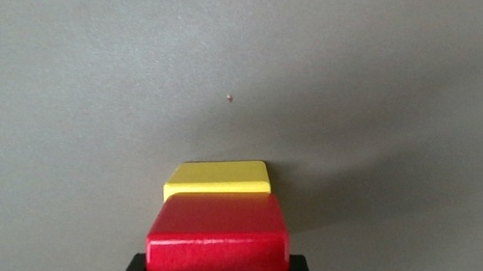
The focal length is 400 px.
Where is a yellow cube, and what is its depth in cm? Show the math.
Pixel: (217, 178)
Edge pixels: (166, 183), (268, 173)
Apparent span = sqrt((268 - 166)^2 + (183 - 173)^2) = 102 px
Real span ≈ 5.2 cm
Depth = focal length * real span / apparent span = 400 * 5.2 / 102 = 20.4 cm
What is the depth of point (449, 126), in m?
0.231
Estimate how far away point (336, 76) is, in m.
0.227
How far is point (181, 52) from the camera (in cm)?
22.6
